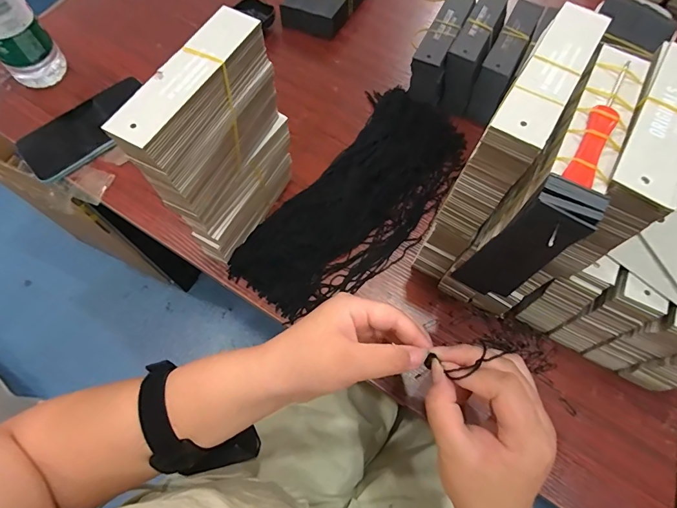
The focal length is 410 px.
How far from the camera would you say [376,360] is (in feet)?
0.90

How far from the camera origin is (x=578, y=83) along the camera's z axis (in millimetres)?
249

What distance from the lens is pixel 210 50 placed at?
0.891ft

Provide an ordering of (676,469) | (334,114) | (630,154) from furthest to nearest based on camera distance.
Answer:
(334,114)
(676,469)
(630,154)

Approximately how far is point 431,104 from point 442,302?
240 millimetres

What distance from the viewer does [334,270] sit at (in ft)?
1.40

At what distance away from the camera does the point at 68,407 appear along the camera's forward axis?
1.003ft

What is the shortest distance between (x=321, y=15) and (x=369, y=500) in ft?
2.00

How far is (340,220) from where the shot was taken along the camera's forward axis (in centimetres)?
42.4

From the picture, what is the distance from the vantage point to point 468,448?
9.89 inches

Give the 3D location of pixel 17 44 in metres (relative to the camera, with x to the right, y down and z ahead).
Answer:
(-0.358, -0.234, 0.454)

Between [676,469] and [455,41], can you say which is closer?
[676,469]

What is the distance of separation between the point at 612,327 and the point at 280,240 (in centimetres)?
31.3

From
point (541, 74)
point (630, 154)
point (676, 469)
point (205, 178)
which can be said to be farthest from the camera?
point (676, 469)

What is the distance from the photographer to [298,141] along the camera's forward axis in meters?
0.50

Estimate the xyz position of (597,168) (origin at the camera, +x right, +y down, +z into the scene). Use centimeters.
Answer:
(14.5, -4.8, 22.8)

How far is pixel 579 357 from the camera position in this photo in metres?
0.39

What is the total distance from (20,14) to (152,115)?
35.1cm

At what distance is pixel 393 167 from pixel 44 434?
388 mm

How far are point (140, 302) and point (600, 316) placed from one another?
1119 millimetres

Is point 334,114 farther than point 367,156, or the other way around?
point 334,114

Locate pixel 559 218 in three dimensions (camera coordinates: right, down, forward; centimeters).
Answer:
(11.5, -1.8, 21.2)

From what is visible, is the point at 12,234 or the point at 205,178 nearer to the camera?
the point at 205,178
